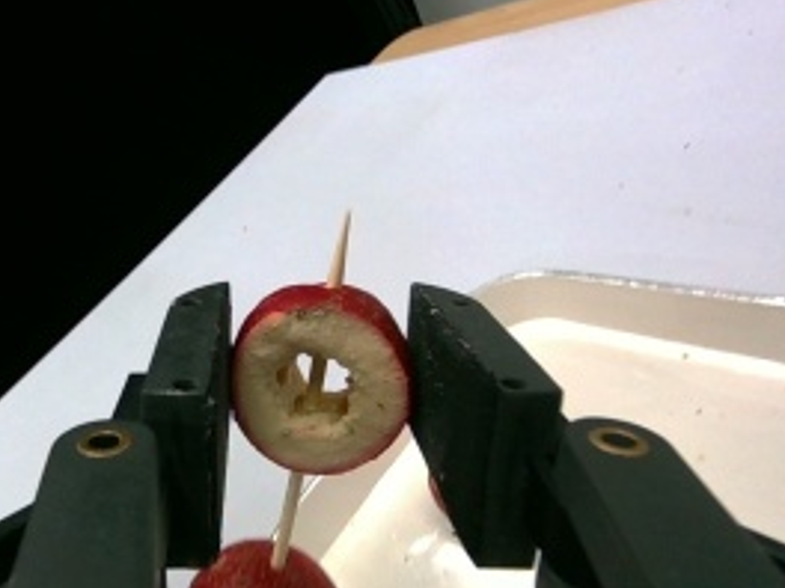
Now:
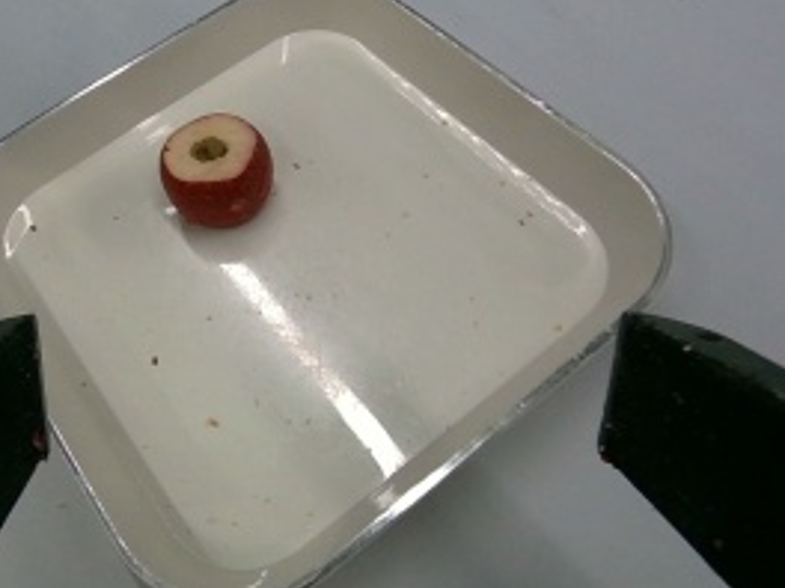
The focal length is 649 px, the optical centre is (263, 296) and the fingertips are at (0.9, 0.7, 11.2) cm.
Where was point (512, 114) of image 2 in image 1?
[754, 321]
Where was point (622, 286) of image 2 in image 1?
out of view
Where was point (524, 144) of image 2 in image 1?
out of view
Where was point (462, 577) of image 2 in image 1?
out of view
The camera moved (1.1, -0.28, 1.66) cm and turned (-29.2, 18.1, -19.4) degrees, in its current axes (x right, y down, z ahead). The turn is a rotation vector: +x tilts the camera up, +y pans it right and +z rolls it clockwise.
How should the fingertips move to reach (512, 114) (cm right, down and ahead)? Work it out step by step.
Match in image 1: (754, 321)
Lens distortion: small, but the shift is too small to rely on once the turn is undone
Depth: about 17.8 cm
Right of the camera = (x - centre x) * depth / focal length = (512 - 263) * 17.8 / 649 = 6.8 cm
Down from the camera = (y - centre y) * depth / focal length = (114 - 296) * 17.8 / 649 = -5.0 cm
Offset = (right, down, depth) - fingertips = (6.8, -5.0, 17.8) - (0.9, 0.7, 11.2) = (5.9, -5.7, 6.6) cm
Would closing now pinch that exact spot? no
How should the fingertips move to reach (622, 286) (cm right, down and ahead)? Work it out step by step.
Match in image 1: out of view, so can't triangulate
Depth: about 15.5 cm
Right of the camera = (x - centre x) * depth / focal length = (622 - 263) * 15.5 / 649 = 8.6 cm
Down from the camera = (y - centre y) * depth / focal length = (286 - 296) * 15.5 / 649 = -0.2 cm
Offset = (right, down, depth) - fingertips = (8.6, -0.2, 15.5) - (0.9, 0.7, 11.2) = (7.7, -0.9, 4.3) cm
Would closing now pinch that exact spot? no
